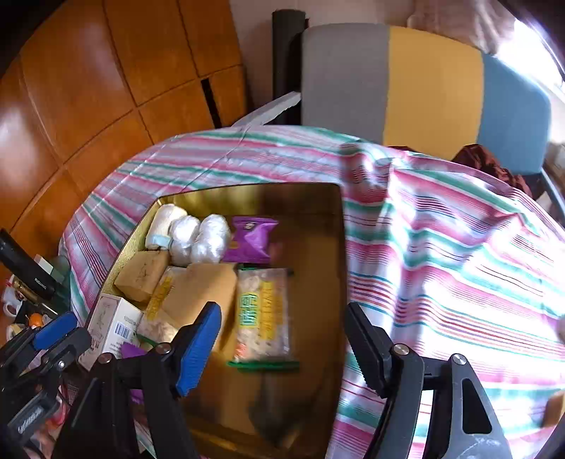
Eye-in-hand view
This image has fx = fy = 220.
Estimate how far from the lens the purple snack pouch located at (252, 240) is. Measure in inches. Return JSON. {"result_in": 9.2}
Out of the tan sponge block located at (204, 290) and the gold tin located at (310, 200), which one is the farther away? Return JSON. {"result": "gold tin"}
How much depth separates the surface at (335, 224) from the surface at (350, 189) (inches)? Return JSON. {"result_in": 1.6}
